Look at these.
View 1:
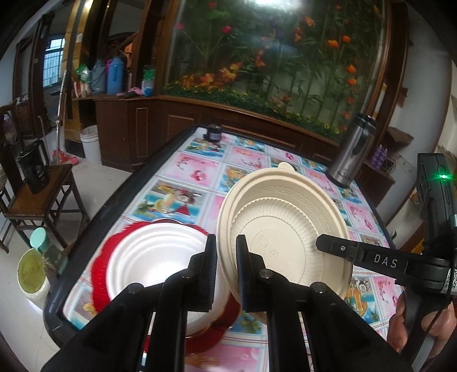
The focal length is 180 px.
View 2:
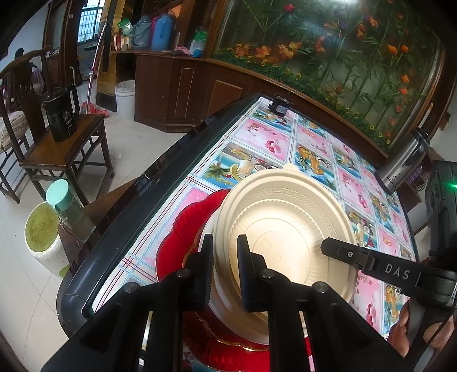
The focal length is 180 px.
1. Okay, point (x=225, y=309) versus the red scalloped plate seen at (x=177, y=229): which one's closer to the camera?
point (x=225, y=309)
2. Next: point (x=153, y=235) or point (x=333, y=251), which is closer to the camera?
point (x=333, y=251)
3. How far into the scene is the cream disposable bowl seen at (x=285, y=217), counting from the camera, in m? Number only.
0.179
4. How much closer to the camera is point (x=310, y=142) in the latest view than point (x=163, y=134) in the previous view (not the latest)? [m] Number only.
0.947
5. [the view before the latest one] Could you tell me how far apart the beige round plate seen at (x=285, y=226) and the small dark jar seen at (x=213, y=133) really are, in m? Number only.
0.509
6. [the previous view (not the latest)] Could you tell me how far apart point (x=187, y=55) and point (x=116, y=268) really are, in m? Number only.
1.499
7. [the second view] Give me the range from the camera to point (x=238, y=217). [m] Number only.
0.152
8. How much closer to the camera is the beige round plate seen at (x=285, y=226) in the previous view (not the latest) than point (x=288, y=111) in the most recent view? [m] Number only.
0.412
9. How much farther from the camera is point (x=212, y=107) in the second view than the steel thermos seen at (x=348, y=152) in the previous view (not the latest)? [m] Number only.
0.830
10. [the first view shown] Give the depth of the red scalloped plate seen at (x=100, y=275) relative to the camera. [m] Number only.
0.168
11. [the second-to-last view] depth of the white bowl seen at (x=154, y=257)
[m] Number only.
0.201
